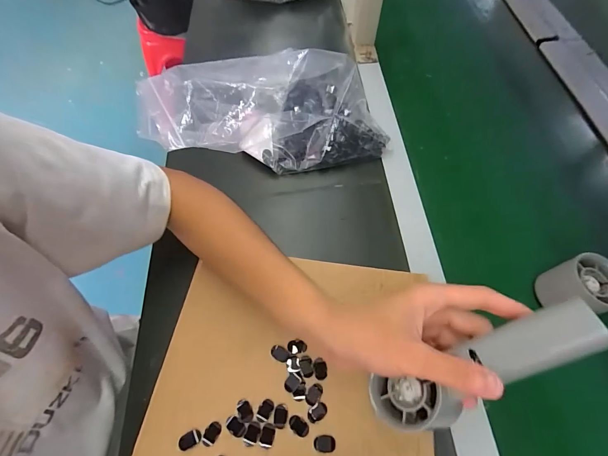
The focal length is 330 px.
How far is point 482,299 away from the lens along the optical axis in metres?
0.247

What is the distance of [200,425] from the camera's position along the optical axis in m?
0.307

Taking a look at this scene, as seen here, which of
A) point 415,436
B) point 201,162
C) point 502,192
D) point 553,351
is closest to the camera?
point 553,351

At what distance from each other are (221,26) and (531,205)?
80.7cm

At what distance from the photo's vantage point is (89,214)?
26.6 centimetres

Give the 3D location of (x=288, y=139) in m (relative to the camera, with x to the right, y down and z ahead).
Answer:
(-0.022, -0.123, 0.457)

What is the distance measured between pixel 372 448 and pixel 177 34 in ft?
3.852

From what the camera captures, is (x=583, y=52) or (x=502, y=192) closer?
(x=583, y=52)

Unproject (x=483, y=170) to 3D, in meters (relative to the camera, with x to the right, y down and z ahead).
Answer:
(0.426, -0.137, 0.773)

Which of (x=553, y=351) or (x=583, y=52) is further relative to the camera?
(x=583, y=52)

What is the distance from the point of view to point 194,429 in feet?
1.000

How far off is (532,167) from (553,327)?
64.3 cm

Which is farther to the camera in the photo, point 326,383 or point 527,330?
point 326,383

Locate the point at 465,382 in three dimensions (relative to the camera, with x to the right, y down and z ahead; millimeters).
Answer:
(108, 103, 218)

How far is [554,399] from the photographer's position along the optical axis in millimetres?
419

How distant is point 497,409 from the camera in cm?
43.5

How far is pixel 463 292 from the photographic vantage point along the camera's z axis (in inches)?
9.89

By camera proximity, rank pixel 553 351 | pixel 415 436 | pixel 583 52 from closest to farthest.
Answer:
pixel 553 351
pixel 415 436
pixel 583 52

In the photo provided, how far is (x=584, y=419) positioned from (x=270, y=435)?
385 mm

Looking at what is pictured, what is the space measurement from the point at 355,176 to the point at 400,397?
280mm

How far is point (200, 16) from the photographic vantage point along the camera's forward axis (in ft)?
2.371

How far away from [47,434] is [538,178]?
3.040 ft

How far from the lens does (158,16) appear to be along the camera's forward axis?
3.161 feet
